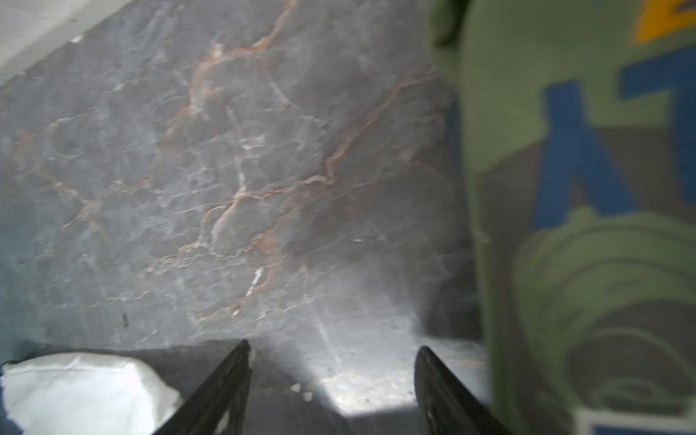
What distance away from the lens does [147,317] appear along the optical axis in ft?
0.509

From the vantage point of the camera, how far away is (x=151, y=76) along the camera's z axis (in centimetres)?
13.5

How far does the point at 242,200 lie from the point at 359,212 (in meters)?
0.062

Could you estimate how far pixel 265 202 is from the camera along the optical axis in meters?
0.121

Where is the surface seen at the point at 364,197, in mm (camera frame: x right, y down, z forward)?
(12, -8, 106)

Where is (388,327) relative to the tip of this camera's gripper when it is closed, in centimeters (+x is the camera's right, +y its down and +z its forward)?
(2.2, -0.5, 1.4)

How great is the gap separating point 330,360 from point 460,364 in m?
0.058

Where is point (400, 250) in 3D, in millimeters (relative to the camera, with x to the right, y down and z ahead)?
(26, 13, 104)

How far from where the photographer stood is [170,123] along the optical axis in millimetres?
134

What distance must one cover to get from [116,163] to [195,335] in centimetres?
10.9

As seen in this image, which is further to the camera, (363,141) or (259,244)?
(259,244)

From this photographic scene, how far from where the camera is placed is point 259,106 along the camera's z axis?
11.7 cm

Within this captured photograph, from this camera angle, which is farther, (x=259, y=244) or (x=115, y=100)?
(x=115, y=100)

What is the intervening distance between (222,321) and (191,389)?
52mm

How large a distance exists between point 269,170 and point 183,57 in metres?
0.075

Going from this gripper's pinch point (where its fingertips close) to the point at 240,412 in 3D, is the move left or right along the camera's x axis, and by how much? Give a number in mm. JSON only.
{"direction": "left", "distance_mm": 34}

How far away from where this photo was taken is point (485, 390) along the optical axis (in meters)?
0.099

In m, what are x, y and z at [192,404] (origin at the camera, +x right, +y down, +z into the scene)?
(-0.039, 0.046, 0.065)

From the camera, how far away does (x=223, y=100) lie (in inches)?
4.83

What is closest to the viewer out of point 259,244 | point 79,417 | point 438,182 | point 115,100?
point 438,182

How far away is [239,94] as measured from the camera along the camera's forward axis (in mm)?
119

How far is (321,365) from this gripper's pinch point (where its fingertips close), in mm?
33

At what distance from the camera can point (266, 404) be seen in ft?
0.439

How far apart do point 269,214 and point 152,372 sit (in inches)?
5.22

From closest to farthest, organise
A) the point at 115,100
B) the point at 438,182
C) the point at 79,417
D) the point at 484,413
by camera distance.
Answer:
the point at 484,413
the point at 438,182
the point at 115,100
the point at 79,417

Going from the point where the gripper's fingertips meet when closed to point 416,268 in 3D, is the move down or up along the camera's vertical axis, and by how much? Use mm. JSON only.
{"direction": "up", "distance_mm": 31}

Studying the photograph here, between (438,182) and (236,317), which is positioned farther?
(236,317)
